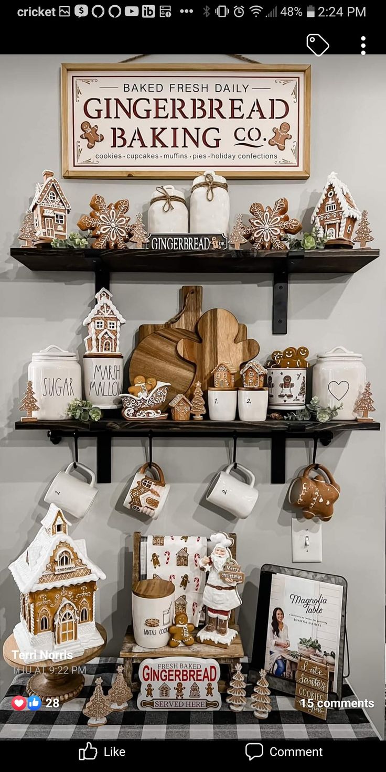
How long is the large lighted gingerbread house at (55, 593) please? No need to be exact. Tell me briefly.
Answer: Probably 0.3 metres.
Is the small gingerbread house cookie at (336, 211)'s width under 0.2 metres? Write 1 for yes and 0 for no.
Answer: 1
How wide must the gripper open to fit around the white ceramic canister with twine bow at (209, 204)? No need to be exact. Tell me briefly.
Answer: 0.1 metres
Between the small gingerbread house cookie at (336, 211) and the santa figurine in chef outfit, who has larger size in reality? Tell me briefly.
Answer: I'd go with the santa figurine in chef outfit.
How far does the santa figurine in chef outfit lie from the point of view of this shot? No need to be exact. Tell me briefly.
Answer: 1.4 metres or so.
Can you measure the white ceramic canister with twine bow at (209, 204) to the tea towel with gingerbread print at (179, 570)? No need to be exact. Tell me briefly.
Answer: About 0.8 metres apart.
